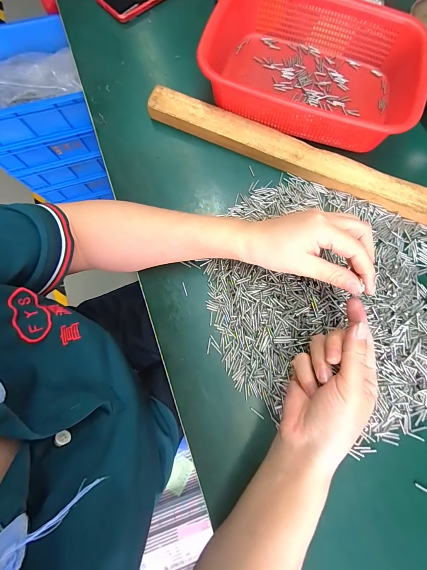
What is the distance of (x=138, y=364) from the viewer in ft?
1.490

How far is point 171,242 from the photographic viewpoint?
27.4 centimetres

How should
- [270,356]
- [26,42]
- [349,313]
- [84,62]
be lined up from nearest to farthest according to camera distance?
[349,313]
[270,356]
[84,62]
[26,42]

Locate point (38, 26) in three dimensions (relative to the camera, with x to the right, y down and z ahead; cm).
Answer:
(-46.8, -69.9, 68.9)

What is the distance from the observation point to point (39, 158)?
2.664ft

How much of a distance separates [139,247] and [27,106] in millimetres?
660

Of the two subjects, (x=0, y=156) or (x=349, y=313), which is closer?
(x=349, y=313)

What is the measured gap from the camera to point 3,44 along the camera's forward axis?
2.352 feet

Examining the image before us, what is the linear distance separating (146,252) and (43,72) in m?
0.774

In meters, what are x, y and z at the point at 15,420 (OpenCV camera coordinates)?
(-0.114, 0.076, 0.181)

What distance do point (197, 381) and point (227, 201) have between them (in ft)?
0.736

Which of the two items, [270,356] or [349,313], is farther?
[270,356]

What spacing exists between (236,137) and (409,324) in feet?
1.027

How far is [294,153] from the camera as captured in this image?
33.2 centimetres

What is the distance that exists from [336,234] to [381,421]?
218mm

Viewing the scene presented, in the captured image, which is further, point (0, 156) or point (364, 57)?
point (0, 156)

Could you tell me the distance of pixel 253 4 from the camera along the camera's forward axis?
1.123ft

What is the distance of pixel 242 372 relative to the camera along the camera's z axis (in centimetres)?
31.3

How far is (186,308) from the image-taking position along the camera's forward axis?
331 millimetres

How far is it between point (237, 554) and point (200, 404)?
11.6 centimetres

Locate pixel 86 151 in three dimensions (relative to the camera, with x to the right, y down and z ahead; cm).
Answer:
(-39.3, -42.7, 84.2)

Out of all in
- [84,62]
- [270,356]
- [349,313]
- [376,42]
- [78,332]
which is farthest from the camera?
[84,62]

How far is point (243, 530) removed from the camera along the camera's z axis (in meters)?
0.253
